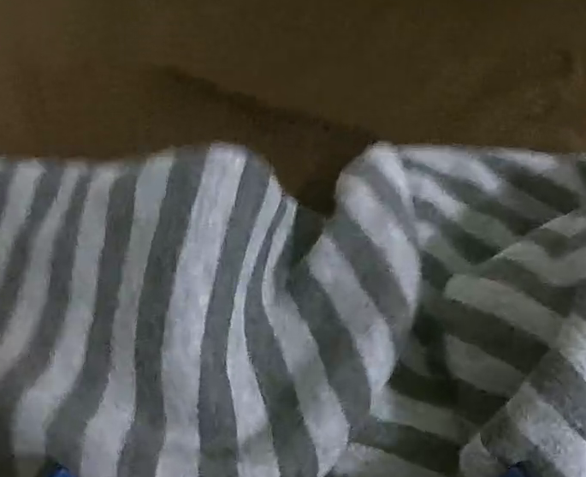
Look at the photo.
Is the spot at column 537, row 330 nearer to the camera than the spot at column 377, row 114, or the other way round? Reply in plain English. Comparing the spot at column 377, row 114 and the spot at column 537, row 330, the smaller distance from the camera belongs to the spot at column 537, row 330.
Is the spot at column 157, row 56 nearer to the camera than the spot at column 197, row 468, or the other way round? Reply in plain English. Comparing the spot at column 197, row 468 and the spot at column 157, row 56, the smaller distance from the camera belongs to the spot at column 197, row 468.
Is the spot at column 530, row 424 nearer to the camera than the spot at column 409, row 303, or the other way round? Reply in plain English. Comparing the spot at column 409, row 303 and the spot at column 530, row 424, the smaller distance from the camera belongs to the spot at column 530, row 424.
